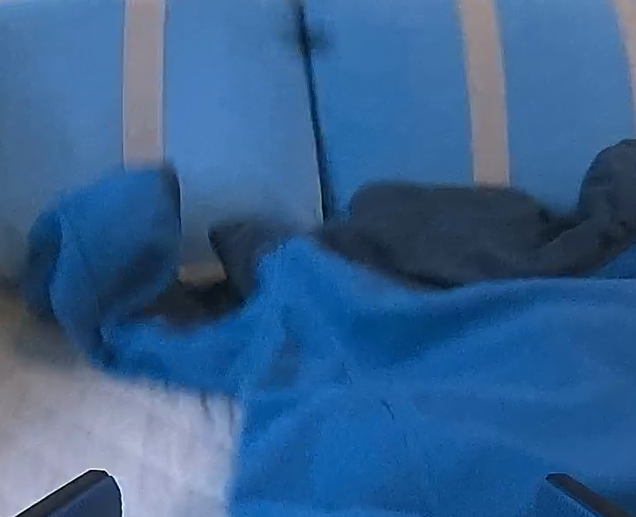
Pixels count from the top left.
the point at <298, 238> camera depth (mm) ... 525
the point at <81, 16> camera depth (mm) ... 603
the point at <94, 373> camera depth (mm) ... 492
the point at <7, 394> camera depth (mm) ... 472
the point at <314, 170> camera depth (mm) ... 680
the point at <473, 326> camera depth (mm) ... 457
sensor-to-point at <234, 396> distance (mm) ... 441
